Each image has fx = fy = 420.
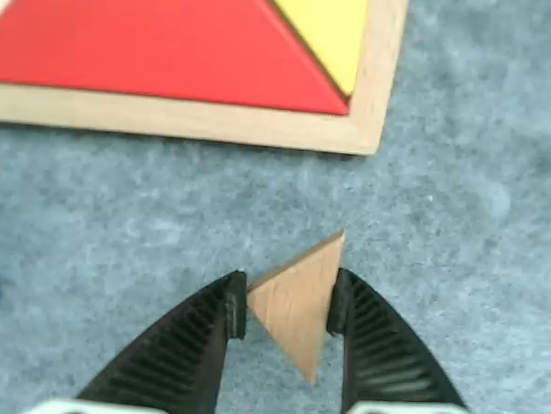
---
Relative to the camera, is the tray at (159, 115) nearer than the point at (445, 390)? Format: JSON {"result": false}
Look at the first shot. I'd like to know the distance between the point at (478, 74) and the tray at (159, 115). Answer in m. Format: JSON {"result_m": 0.083}
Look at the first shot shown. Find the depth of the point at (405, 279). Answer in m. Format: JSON {"result_m": 0.138}
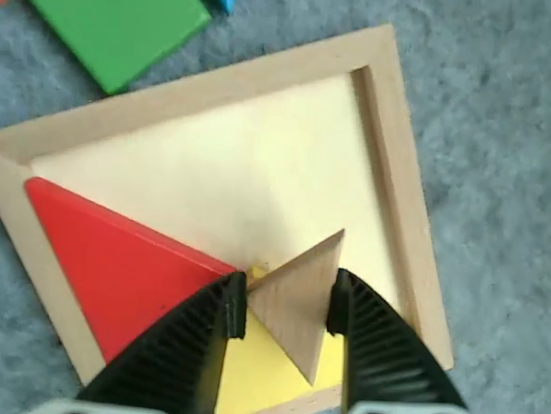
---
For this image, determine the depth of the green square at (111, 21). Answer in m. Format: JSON {"result_m": 0.109}
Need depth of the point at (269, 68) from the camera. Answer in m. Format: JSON {"result_m": 0.117}
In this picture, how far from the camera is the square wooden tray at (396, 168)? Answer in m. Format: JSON {"result_m": 0.128}
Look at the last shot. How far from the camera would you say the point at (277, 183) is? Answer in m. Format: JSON {"result_m": 0.132}
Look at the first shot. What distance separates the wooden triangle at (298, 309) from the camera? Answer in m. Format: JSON {"result_m": 0.122}
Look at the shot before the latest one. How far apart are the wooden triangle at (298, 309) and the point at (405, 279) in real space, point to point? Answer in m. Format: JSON {"result_m": 0.040}
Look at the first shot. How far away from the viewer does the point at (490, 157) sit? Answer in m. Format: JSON {"result_m": 0.119}
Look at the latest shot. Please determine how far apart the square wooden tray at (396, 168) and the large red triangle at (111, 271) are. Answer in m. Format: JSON {"result_m": 0.092}
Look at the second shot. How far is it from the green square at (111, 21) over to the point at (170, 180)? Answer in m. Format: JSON {"result_m": 0.045}
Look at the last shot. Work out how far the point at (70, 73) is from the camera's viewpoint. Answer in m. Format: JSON {"result_m": 0.119}
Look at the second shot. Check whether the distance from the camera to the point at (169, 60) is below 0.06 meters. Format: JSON {"result": false}
